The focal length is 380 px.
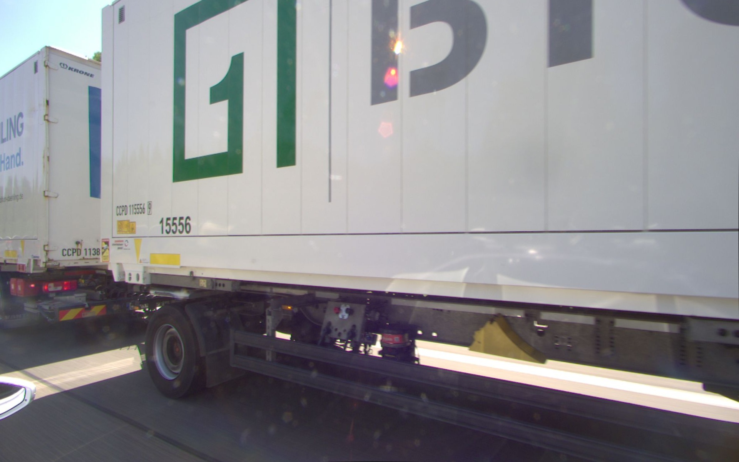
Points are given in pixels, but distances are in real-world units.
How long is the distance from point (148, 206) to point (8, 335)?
467 centimetres

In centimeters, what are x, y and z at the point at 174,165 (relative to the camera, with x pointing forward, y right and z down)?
(352, -182, -65)

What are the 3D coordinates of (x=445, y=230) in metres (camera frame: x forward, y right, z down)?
(2.15, 0.43, -0.04)

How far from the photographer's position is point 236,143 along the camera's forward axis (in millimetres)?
3079

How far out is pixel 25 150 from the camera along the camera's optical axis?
5.43 meters

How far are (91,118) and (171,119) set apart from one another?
2.28 meters

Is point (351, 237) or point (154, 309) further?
point (154, 309)

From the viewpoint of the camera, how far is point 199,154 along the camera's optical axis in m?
3.33

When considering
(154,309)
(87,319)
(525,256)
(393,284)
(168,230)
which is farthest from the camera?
(154,309)

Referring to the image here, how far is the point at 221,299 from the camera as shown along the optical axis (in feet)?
10.6

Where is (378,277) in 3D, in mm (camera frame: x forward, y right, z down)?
(2371, 56, 240)

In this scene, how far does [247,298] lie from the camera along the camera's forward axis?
3235 mm

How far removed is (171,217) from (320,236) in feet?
5.84

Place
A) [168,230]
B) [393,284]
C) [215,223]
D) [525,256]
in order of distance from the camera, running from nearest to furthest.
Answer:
[525,256] → [393,284] → [215,223] → [168,230]

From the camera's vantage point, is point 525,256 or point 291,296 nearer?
point 525,256

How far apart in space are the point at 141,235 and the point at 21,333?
3740mm

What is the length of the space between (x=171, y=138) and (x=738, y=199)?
3977 millimetres

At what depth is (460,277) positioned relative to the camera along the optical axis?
6.90ft

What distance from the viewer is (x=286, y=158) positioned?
276 centimetres

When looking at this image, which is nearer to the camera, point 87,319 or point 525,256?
point 525,256

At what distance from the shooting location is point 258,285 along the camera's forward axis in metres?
3.01

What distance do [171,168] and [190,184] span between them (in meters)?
0.31

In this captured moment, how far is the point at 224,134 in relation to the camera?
123 inches
